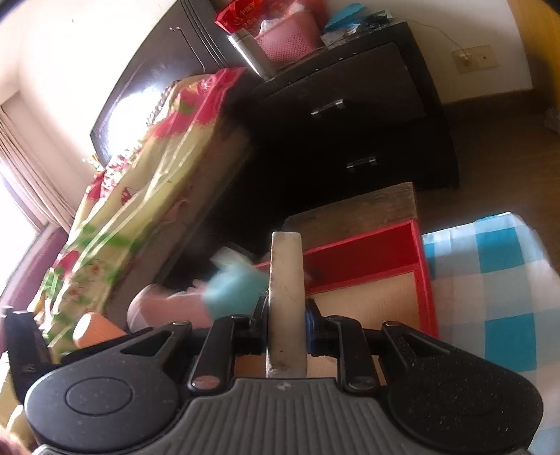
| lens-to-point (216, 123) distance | 67 cm |
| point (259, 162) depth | 81 cm |
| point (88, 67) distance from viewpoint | 118 cm |
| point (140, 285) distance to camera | 47 cm |
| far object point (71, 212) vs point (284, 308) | point (71, 212) |
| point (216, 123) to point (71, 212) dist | 241 cm |
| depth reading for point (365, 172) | 73 cm |
